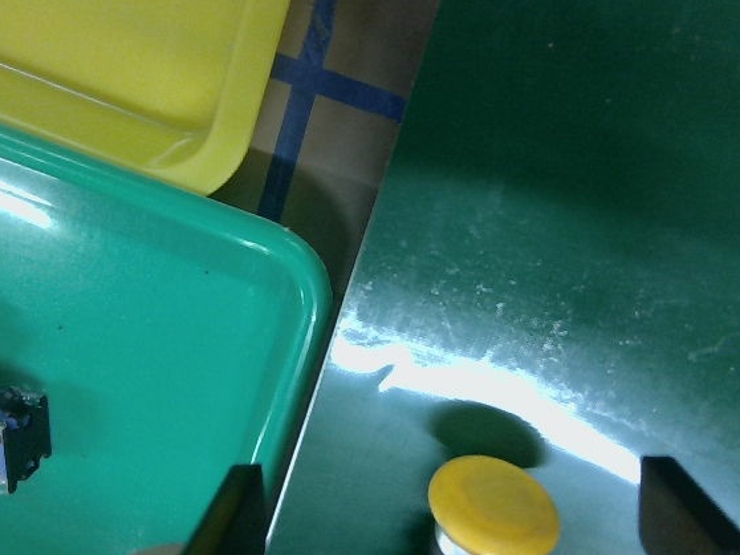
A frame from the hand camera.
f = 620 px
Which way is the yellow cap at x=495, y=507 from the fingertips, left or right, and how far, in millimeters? 15 mm right.
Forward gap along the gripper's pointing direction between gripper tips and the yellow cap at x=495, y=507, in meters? 0.013 m.
